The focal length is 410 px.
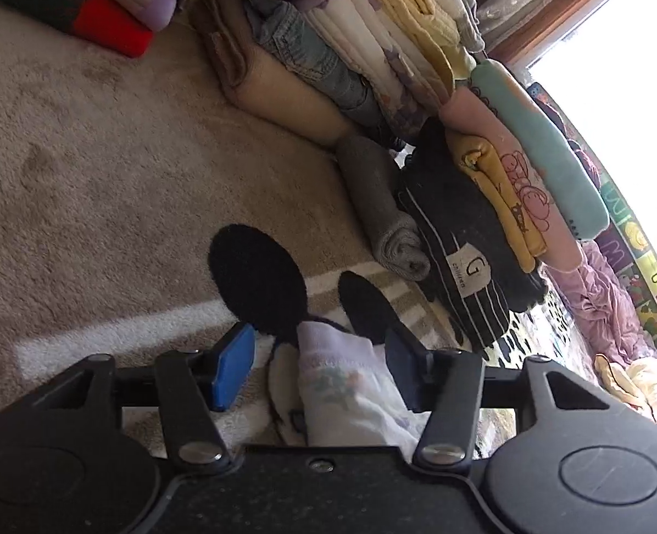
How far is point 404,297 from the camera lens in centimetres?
32.3

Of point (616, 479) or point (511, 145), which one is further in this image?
point (511, 145)

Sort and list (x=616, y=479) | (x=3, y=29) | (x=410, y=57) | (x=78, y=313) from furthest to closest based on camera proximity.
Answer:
(x=410, y=57), (x=3, y=29), (x=78, y=313), (x=616, y=479)

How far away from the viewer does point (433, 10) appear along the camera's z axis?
315 mm

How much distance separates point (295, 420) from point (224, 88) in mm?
247

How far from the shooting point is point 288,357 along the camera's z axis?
0.623 feet

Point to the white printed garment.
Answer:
(348, 395)

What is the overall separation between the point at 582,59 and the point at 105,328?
6.482 feet

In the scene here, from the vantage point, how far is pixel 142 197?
176 mm

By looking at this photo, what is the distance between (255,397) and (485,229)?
0.835 ft

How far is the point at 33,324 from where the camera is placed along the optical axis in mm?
109

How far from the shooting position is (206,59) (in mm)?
301

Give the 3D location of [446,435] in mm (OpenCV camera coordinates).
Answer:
(22, 31, 69)

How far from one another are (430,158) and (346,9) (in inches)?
5.74

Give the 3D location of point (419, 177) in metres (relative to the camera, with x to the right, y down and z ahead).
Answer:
(0.076, -0.073, 0.328)

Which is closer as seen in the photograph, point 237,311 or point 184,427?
point 184,427

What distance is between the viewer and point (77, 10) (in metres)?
0.176

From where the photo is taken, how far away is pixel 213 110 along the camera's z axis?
0.268 meters
